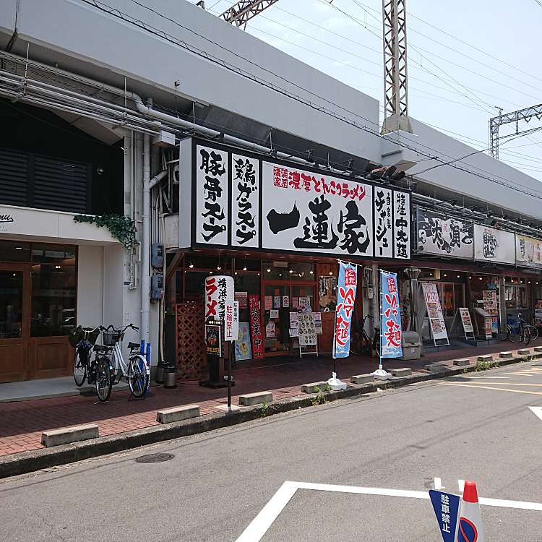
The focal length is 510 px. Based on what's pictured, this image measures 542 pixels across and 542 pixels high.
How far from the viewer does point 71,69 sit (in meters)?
10.3

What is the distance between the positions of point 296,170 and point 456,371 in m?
7.38

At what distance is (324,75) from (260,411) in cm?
1125

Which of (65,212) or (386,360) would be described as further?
(386,360)

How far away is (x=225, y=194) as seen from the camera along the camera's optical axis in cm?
1116

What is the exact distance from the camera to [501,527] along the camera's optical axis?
4359 mm

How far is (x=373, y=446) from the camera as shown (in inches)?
278

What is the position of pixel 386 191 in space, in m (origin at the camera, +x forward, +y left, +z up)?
(15.57, -3.53, 2.43)

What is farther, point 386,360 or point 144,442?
point 386,360

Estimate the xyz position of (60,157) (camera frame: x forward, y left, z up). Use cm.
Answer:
(1105, 458, 246)

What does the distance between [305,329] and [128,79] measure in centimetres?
899

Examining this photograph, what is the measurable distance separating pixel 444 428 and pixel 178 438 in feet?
13.7

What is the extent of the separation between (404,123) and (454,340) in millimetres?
9338

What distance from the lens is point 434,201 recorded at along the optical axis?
19.5 m

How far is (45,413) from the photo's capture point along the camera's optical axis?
873 cm

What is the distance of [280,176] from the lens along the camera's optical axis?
12516 millimetres

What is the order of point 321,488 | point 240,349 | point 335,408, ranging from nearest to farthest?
point 321,488
point 335,408
point 240,349

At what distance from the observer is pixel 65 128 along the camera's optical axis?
11234mm

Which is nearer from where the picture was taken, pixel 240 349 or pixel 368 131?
pixel 240 349

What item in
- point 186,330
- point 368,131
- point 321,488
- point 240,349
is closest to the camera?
point 321,488

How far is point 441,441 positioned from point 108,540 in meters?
4.83

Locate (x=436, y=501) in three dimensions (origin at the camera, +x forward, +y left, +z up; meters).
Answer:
(3.20, -1.04, -1.45)

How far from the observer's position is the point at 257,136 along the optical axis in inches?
551
